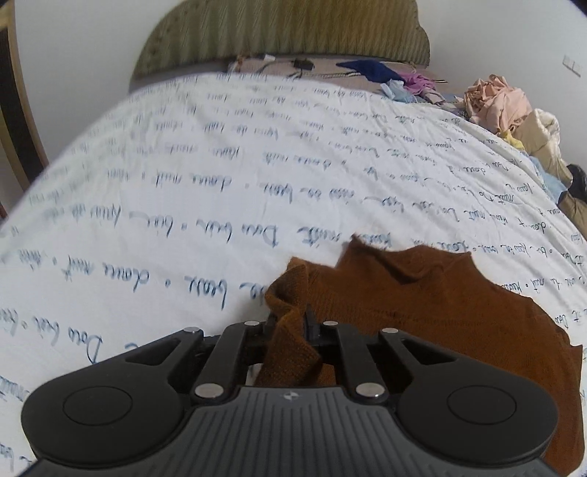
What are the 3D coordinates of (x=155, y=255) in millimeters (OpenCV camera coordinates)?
(-124, 10, 231)

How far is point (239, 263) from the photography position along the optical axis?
0.244m

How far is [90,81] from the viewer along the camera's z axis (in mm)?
656

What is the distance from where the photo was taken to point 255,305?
221 mm

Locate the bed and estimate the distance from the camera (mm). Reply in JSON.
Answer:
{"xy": [153, 190], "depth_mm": 277}

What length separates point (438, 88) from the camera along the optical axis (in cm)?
117.5

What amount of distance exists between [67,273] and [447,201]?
1.587ft

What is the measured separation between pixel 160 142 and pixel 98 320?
10.26 inches

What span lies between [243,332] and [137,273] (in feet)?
0.549

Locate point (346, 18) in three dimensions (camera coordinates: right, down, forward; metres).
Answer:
(0.293, -1.175, 1.049)

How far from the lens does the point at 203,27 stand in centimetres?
75.3

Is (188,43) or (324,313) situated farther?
(188,43)

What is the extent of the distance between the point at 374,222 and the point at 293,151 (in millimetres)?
154

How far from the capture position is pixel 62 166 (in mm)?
318

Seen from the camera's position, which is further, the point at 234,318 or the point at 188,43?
the point at 188,43

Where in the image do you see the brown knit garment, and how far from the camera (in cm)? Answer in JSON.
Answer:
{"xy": [422, 304], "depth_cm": 23.7}

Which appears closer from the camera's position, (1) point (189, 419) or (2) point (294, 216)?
(1) point (189, 419)

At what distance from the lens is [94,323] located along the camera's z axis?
17.7cm

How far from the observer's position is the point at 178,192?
28.3 centimetres
